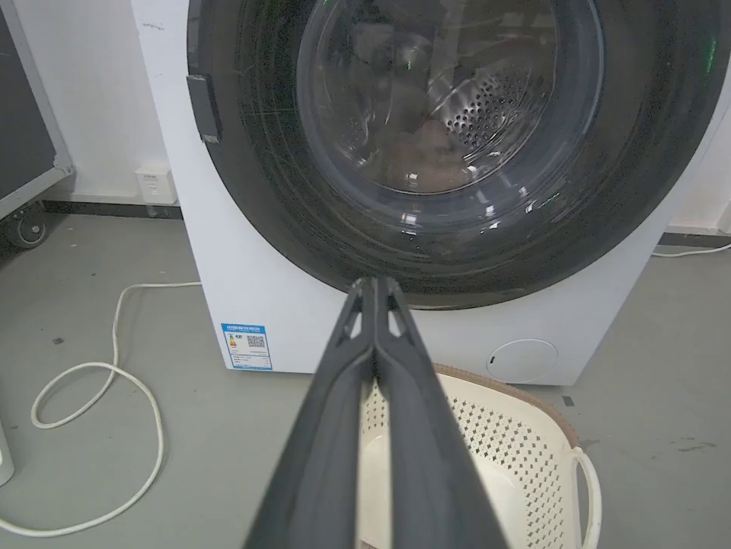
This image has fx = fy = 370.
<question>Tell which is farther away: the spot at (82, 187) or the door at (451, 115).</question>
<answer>The spot at (82, 187)</answer>
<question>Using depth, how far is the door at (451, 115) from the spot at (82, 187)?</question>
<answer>115.3 centimeters</answer>
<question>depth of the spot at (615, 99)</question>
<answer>33.8 centimeters</answer>
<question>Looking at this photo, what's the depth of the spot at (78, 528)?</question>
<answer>48.7 centimeters</answer>
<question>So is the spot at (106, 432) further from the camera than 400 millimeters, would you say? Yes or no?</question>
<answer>Yes</answer>
